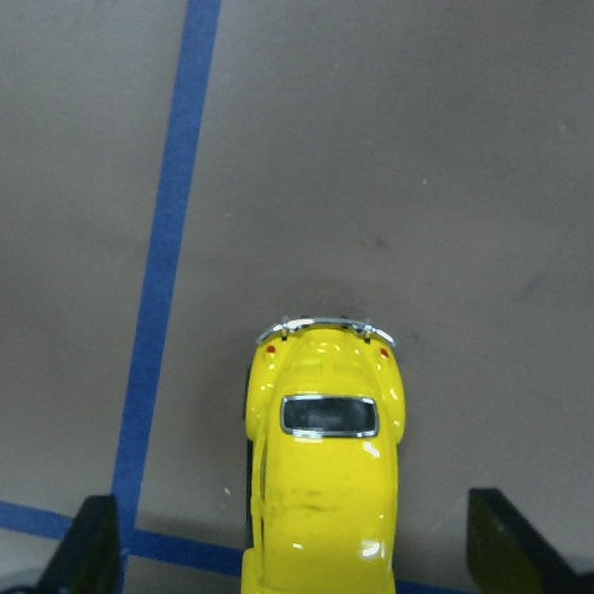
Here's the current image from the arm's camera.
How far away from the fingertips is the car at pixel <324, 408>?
0.029 metres

